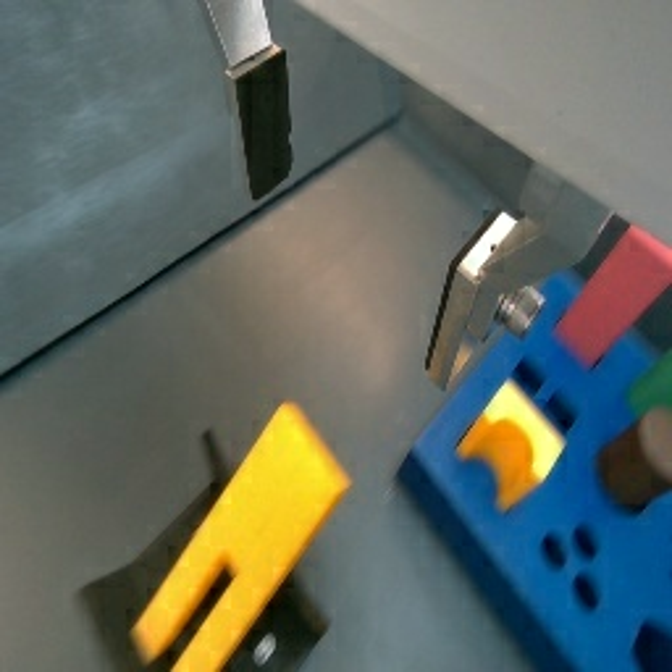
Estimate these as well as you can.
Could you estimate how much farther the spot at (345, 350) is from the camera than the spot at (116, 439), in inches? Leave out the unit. 2.5
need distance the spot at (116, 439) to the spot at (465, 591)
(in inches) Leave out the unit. 11.6
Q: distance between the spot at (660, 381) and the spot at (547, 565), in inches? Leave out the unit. 5.9
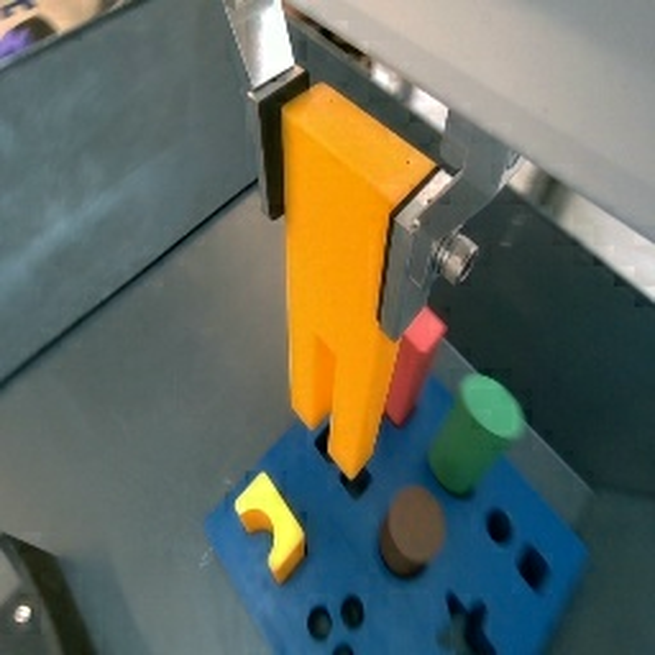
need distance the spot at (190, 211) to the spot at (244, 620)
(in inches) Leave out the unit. 14.6
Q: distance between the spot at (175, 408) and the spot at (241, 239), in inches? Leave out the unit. 7.4
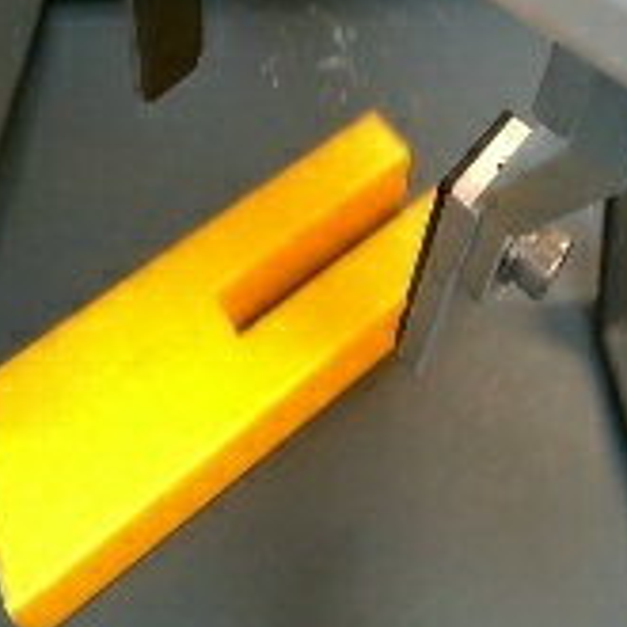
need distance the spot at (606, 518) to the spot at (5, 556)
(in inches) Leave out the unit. 6.1
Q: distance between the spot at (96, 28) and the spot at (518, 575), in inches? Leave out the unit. 9.2
